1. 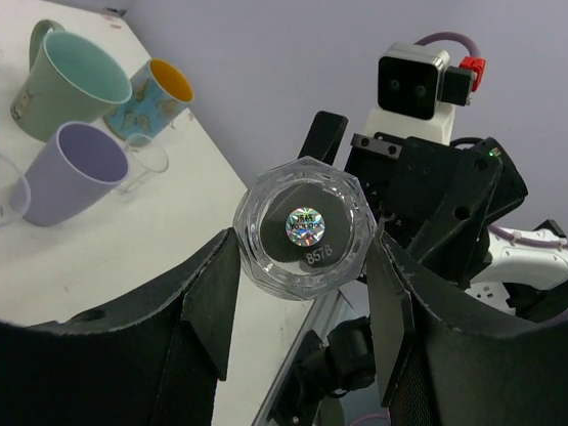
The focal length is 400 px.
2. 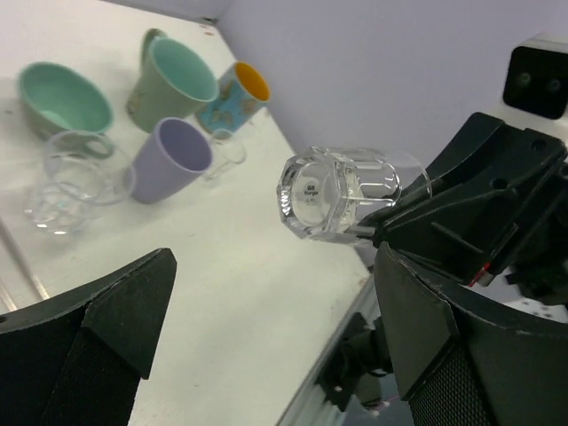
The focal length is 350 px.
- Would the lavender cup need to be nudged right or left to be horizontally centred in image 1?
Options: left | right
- right
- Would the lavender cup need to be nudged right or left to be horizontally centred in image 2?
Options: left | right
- right
